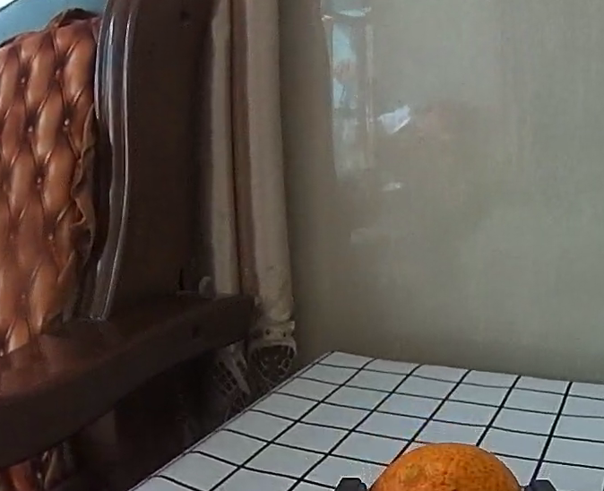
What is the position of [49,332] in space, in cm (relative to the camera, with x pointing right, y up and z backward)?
(-22.1, -6.8, -54.9)

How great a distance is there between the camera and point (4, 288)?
606 mm

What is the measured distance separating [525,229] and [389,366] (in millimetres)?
181

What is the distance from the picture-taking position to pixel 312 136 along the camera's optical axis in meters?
0.69

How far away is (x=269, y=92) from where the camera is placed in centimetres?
66.9

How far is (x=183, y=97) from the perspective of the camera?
0.64 meters

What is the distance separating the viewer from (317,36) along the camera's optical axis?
0.67 metres

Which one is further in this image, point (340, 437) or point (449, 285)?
point (449, 285)

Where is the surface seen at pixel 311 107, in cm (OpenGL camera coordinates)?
(0.6, 14.3, -68.8)

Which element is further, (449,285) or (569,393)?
(449,285)

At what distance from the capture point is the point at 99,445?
0.54m

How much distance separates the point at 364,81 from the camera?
65.4 cm

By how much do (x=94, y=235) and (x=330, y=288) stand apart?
0.26 meters

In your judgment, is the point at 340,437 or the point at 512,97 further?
the point at 512,97

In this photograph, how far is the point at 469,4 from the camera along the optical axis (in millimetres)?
590

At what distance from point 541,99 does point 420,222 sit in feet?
0.55

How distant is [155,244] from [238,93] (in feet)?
0.57
